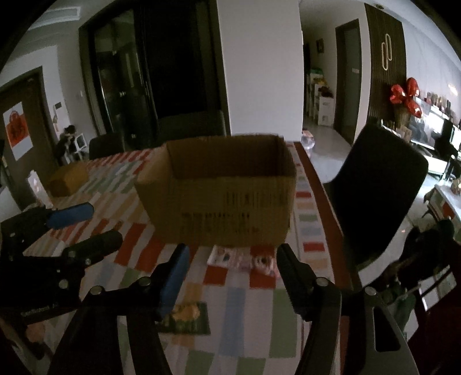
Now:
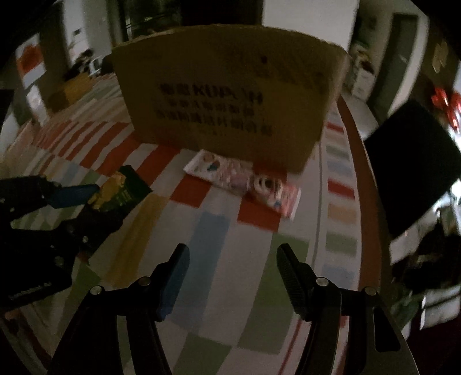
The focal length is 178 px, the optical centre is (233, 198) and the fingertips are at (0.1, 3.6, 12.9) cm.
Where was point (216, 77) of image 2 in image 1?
[220, 208]
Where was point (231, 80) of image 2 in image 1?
[229, 208]
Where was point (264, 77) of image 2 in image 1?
[249, 204]
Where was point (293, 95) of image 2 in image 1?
[267, 211]
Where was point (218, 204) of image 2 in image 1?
[235, 281]
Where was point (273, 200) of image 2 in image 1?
[268, 270]
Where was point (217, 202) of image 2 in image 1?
[234, 279]
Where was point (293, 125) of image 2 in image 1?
[271, 225]
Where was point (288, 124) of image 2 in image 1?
[268, 225]
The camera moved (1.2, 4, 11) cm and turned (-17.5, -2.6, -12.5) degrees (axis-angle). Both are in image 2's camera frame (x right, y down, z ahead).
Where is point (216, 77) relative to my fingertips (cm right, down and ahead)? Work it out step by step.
Match in image 1: (220, 208)
Lens distortion: too large to triangulate
Depth ~ 12.5 cm
Right of the camera ~ -1.4 cm
Down from the camera ~ -10.3 cm
Offset = (right, down, depth) - fingertips = (-1.4, -10.3, 12.5) - (0.1, 3.6, 12.9) = (-1.5, -13.9, -0.4) cm
Between the fingers? no
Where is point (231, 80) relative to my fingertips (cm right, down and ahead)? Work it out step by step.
Match in image 1: (229, 208)
Lens distortion: too large to triangulate
Depth ~ 12.5 cm
Right of the camera ~ -0.1 cm
Down from the camera ~ -9.9 cm
Offset = (right, down, depth) - fingertips = (-0.1, -9.9, 12.5) - (0.1, 3.6, 12.9) = (-0.2, -13.5, -0.4) cm
Between the fingers? no
